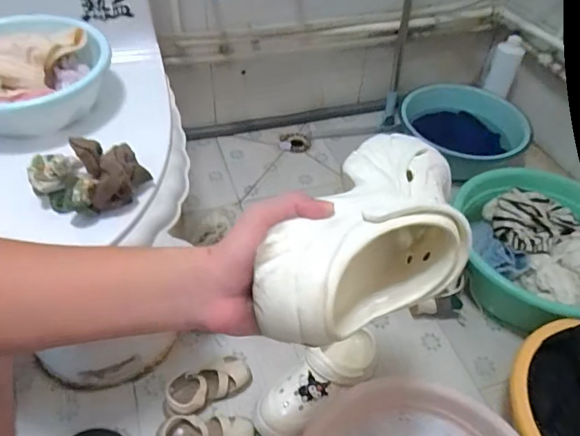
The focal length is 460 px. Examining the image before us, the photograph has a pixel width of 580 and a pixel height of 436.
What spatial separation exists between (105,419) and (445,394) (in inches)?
22.09

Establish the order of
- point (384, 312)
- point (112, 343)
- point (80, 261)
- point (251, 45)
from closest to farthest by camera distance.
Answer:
point (80, 261) → point (384, 312) → point (112, 343) → point (251, 45)

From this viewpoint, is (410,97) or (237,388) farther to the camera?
(410,97)

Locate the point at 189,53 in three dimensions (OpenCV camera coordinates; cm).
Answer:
(-24.6, -40.1, 113.4)

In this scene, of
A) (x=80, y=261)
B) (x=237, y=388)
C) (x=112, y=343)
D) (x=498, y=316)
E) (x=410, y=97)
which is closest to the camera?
(x=80, y=261)

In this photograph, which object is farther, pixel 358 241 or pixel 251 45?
pixel 251 45

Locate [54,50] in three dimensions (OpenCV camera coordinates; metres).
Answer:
(-0.326, -0.232, 0.641)

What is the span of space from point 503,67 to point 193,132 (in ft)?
2.94

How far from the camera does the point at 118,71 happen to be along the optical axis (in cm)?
72.9

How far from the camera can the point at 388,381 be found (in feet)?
2.33

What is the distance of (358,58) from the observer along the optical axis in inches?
51.12

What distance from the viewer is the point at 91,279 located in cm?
32.7

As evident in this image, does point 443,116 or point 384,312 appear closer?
point 384,312

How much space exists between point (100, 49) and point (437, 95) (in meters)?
0.97

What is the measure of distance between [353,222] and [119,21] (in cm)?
68.5

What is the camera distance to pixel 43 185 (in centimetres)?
52.4

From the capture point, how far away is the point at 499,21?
4.381 feet

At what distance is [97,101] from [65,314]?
1.472ft

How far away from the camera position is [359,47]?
4.182 feet

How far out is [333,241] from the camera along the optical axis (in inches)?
13.68

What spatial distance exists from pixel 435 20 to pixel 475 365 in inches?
36.51

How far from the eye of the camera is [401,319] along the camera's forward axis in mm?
960

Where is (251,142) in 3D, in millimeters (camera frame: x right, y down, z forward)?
(-111, -219, 1347)
